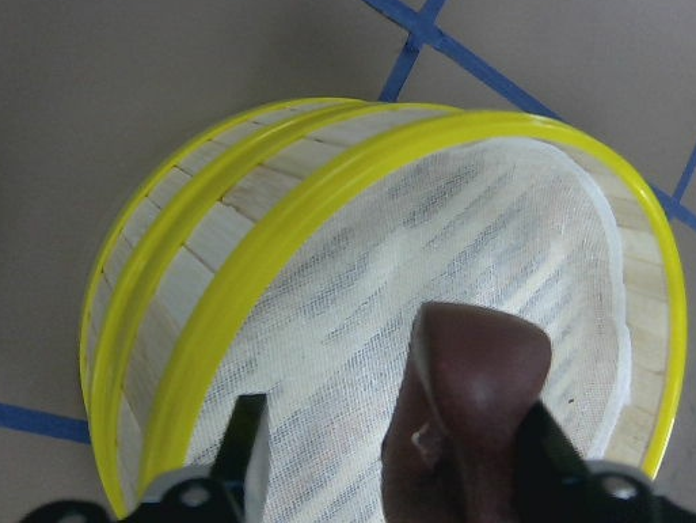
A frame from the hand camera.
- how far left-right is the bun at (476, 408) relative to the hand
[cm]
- 1.9 cm to the right
